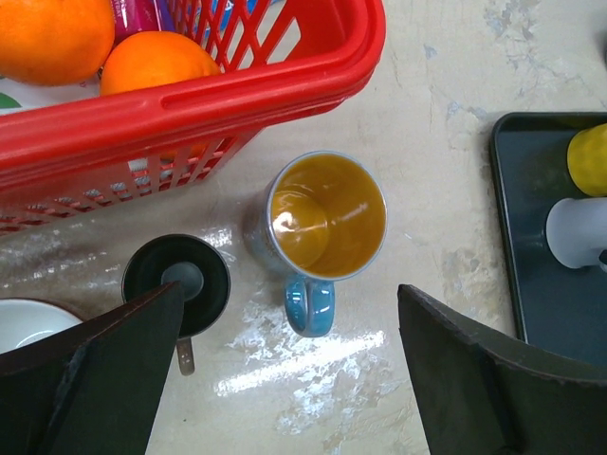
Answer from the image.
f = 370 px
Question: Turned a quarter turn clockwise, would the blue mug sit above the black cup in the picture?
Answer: No

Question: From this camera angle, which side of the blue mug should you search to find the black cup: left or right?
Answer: Left

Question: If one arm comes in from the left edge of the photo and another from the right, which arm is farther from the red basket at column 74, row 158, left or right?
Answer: Right

